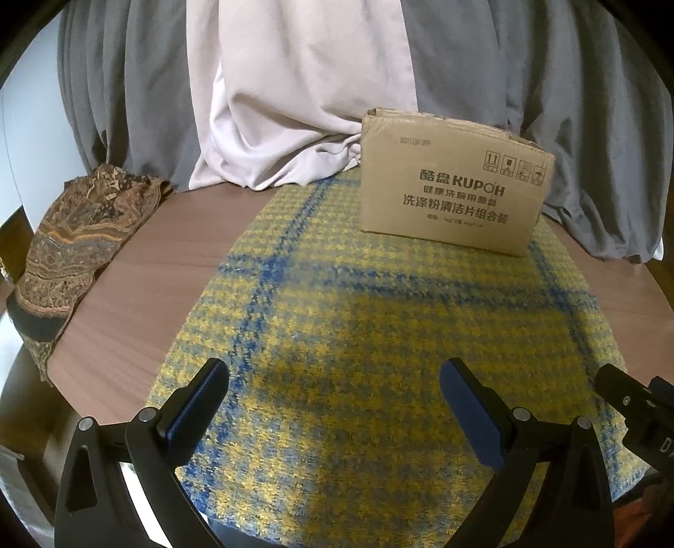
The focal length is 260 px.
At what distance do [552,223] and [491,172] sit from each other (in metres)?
0.31

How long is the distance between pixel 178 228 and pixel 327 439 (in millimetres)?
415

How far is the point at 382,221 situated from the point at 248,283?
175 mm

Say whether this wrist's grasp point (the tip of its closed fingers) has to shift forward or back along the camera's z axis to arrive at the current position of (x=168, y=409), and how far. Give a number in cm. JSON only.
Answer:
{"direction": "back", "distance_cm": 6.5}

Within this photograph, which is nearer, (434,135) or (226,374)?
(226,374)

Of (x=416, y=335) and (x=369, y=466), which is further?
(x=416, y=335)

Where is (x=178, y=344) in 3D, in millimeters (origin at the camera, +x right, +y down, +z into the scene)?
(-151, 57, 216)

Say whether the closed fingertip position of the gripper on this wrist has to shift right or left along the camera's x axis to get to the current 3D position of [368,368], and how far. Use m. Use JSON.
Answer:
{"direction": "right", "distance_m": 0.028}

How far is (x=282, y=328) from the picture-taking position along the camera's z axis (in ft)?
0.74

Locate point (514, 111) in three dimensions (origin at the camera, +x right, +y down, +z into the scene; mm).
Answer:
(356, -345, 329)

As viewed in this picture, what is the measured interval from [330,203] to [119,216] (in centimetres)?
48.5

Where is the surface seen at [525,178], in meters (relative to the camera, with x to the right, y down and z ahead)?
(0.214, -0.120, 0.212)

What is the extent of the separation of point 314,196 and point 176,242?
0.799ft

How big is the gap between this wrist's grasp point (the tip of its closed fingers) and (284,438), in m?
0.08

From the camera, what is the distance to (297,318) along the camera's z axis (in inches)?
9.22

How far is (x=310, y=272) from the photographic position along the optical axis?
0.28 m

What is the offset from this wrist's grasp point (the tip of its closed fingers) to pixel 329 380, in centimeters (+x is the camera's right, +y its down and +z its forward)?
(-0.3, 3.8, 5.8)

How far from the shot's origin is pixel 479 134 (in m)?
0.20

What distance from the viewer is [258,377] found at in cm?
19.2

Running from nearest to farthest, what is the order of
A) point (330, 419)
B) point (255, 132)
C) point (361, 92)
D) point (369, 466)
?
point (369, 466) < point (330, 419) < point (361, 92) < point (255, 132)

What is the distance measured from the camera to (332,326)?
227 mm

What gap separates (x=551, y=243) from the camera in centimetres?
31.1

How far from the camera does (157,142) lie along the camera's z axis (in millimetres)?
491

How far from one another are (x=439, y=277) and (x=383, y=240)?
88 mm

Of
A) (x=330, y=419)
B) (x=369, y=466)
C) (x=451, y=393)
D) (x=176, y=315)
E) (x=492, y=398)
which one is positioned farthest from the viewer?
(x=176, y=315)

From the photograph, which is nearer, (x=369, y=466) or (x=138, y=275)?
(x=369, y=466)

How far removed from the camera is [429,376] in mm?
186
